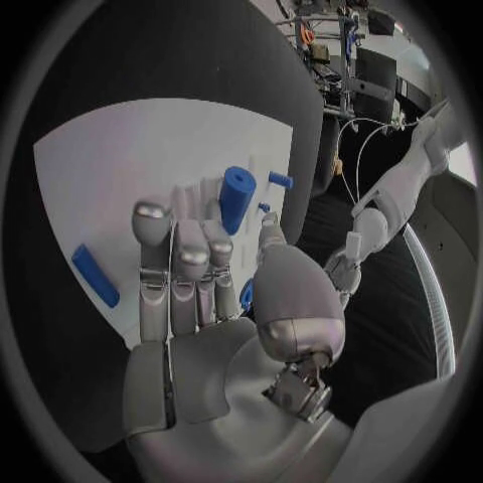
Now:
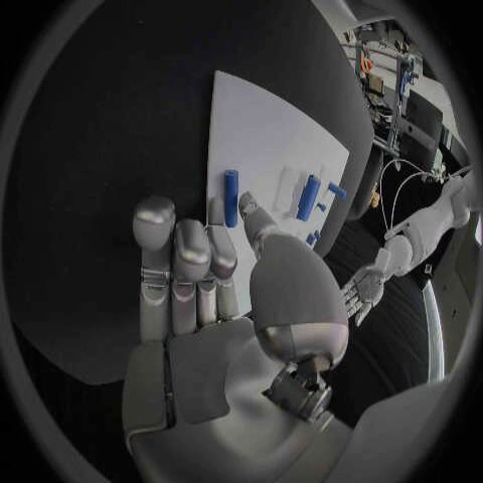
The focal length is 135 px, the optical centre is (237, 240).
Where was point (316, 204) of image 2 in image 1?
[256, 207]
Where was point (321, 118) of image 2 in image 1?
[224, 100]
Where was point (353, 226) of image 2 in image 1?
[321, 198]
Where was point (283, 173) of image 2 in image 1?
[173, 205]
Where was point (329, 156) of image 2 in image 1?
[256, 144]
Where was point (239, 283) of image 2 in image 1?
hidden
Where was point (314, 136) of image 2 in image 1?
[215, 129]
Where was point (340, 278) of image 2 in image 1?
[317, 254]
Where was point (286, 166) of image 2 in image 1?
[174, 194]
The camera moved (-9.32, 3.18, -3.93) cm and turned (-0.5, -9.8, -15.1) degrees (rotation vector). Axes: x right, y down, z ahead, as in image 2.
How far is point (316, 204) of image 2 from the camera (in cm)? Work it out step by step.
Match in image 1: (256, 207)
Lens distortion: too large to triangulate
Depth ≈ 26.1 cm
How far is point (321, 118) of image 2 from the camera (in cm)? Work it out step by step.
Match in image 1: (224, 100)
Lens distortion: too large to triangulate
Depth ≈ 15.5 cm
